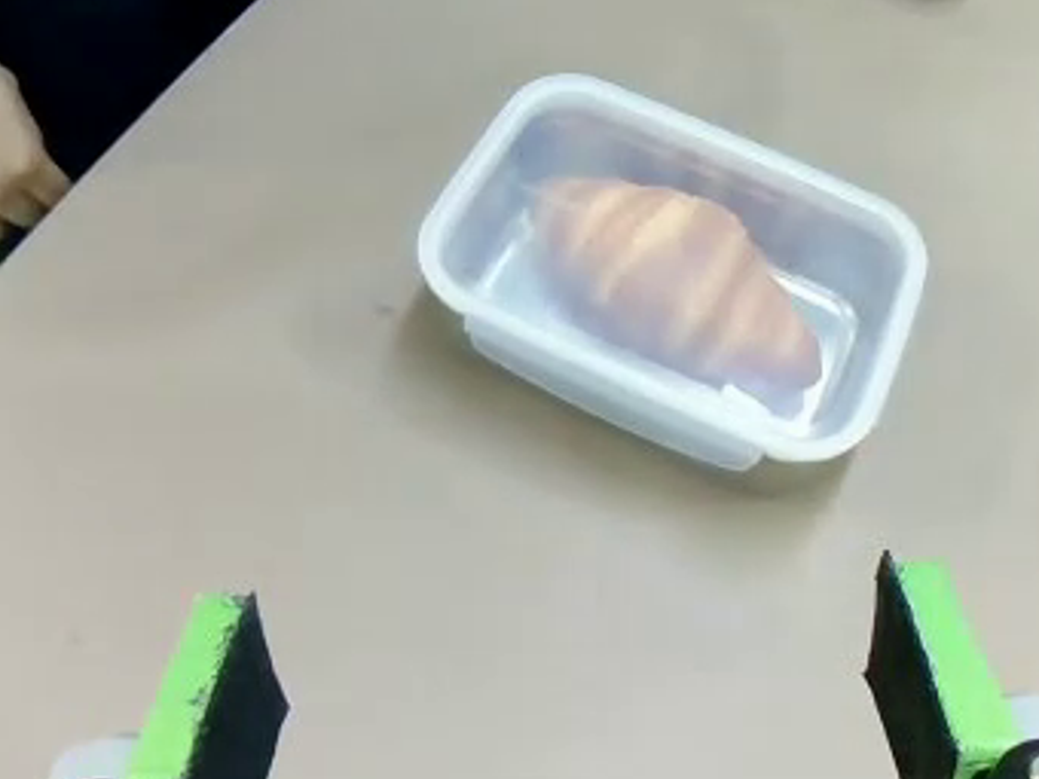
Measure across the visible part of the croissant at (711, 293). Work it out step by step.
Real size ≈ 13.6 cm
Edges: (535, 218), (813, 337)
Size in the image = sqrt((813 - 535)^2 + (337 - 218)^2) = 302 px
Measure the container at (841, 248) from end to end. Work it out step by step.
Real size ≈ 19.8 cm
Edges: (450, 183), (894, 373)
Size in the image = sqrt((894 - 450)^2 + (373 - 183)^2) = 483 px
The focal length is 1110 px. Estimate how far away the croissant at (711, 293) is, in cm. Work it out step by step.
Distance from the camera = focal length * real size / size in the image = 1110 * 13.6 / 302 = 50.0 cm
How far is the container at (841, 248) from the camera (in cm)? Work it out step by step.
Distance from the camera = focal length * real size / size in the image = 1110 * 19.8 / 483 = 45.5 cm
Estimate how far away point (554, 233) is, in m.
0.50
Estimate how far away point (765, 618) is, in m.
0.41
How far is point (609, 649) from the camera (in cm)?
40.5
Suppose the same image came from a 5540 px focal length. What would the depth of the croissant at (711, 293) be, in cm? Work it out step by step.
Distance from the camera = focal length * real size / size in the image = 5540 * 13.6 / 302 = 249.5 cm
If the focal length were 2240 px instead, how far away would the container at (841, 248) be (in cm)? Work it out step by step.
Distance from the camera = focal length * real size / size in the image = 2240 * 19.8 / 483 = 91.8 cm
